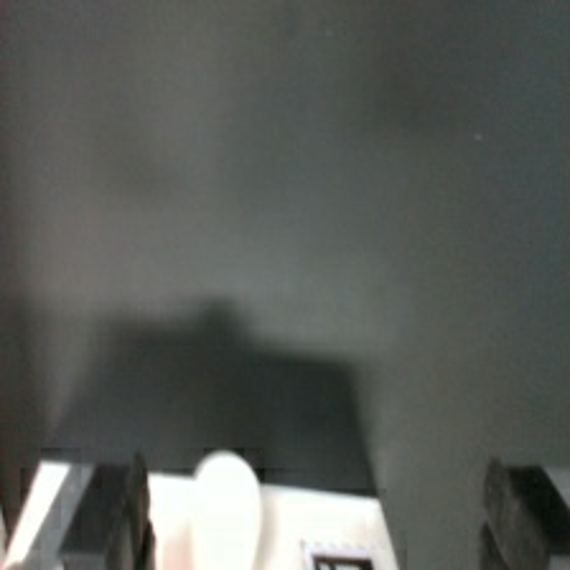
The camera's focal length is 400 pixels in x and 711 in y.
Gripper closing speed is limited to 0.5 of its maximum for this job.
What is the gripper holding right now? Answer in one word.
Nothing.

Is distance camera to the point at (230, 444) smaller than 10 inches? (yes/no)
yes

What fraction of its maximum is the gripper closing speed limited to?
The gripper closing speed is limited to 0.5 of its maximum.

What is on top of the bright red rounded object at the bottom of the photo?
The rounded object at the bottom is white, not red, and nothing can be seen on top of it.

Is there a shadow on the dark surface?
Yes, a shadow falls across the dark surface.

